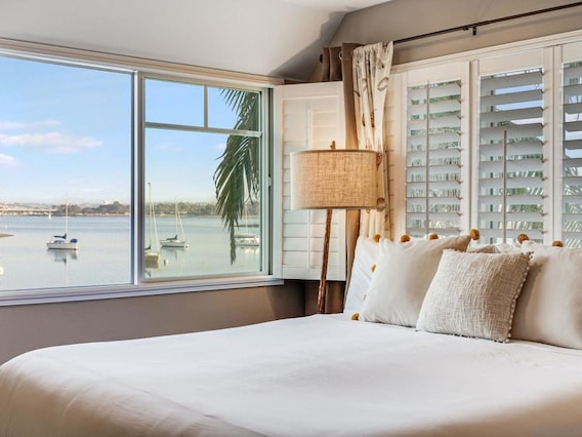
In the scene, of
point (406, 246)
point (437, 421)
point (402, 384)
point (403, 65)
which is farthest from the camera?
point (403, 65)

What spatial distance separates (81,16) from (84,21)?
1.2 inches

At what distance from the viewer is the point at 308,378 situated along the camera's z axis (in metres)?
2.32

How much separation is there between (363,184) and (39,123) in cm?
176

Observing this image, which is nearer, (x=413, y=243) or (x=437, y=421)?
(x=437, y=421)

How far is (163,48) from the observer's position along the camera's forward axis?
4178 millimetres

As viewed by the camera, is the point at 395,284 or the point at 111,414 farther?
the point at 395,284

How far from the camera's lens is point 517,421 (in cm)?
195

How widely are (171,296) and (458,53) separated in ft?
6.94

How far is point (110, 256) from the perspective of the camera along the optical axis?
4139 mm

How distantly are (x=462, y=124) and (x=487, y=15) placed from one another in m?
0.58

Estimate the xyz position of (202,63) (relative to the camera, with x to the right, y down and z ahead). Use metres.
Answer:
(-0.53, -0.93, 4.41)

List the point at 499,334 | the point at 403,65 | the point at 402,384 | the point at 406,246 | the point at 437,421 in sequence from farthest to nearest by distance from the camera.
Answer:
the point at 403,65 > the point at 406,246 > the point at 499,334 > the point at 402,384 > the point at 437,421

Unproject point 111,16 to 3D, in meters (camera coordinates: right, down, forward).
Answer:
(-0.94, -1.05, 3.86)

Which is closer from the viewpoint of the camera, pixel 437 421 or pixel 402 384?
pixel 437 421

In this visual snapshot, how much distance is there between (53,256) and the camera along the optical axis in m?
3.94

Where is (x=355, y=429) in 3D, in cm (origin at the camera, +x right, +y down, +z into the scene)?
(15, 50, 176)

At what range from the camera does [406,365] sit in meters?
2.50

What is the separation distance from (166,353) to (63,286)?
1.46 metres

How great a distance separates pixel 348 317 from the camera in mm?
3719

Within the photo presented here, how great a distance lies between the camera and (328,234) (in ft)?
14.2

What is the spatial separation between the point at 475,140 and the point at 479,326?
50.5 inches

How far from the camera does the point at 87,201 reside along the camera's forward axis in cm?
406
